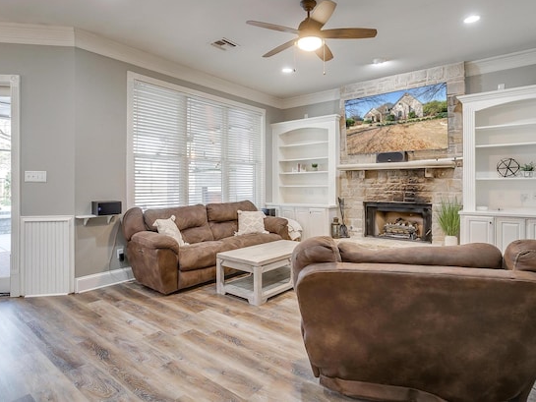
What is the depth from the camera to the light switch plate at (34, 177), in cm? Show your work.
Edge pixels: (24, 176), (46, 176)
Physical span across the line of sight ≈ 25.6 cm
Span in the image = 46 - 24 = 22 px
Focal length ≈ 310 px
Depth = focal length · physical span / span in the image = 310 · 25.6 / 22 = 360.7 cm
